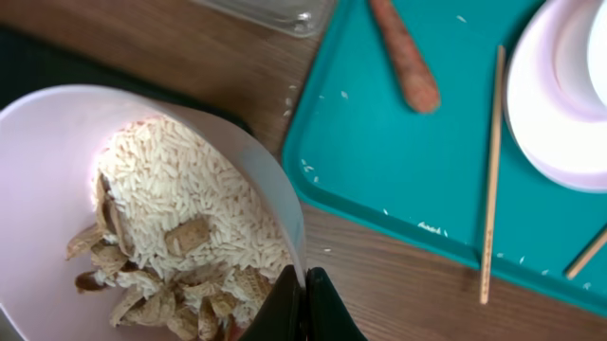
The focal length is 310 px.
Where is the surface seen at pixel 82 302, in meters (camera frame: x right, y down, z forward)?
(-0.088, 0.052, 0.121)

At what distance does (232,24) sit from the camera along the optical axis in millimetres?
271

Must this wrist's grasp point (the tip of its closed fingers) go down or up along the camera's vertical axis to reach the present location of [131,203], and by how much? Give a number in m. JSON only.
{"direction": "up", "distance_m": 0.021}

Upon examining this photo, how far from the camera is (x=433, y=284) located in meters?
0.319

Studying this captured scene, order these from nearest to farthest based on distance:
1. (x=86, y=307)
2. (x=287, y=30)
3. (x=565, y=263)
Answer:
(x=86, y=307)
(x=287, y=30)
(x=565, y=263)

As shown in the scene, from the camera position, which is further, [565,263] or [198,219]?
[565,263]

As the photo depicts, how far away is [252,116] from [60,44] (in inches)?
7.24

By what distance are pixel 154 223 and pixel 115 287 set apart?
0.033 m

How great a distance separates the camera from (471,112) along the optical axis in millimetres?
282

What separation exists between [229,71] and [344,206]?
16.4 cm

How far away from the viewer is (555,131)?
28.1 centimetres

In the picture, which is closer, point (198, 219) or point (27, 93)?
point (198, 219)

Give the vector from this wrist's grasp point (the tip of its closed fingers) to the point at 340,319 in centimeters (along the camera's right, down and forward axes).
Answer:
(0.8, -0.4, -3.4)

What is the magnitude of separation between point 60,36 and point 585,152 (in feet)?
1.616

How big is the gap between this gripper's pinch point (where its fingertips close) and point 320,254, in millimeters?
224

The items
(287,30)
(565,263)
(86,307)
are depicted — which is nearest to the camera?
(86,307)

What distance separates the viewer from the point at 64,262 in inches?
4.71

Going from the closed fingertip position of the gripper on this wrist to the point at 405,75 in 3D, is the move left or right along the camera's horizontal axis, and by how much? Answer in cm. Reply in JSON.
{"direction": "right", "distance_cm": 8.5}

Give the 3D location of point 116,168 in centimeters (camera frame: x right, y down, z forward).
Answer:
(-7.6, -0.1, 12.4)

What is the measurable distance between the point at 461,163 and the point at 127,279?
28.2 cm

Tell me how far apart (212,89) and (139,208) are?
180 mm

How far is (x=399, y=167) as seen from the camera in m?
0.292

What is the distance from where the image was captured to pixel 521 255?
0.310 m

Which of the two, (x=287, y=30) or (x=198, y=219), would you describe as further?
(x=287, y=30)

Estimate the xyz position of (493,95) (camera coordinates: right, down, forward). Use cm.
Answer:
(17.3, -7.0, 27.9)

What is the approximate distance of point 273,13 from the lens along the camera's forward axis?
0.872ft

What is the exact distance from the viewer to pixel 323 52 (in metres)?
0.259
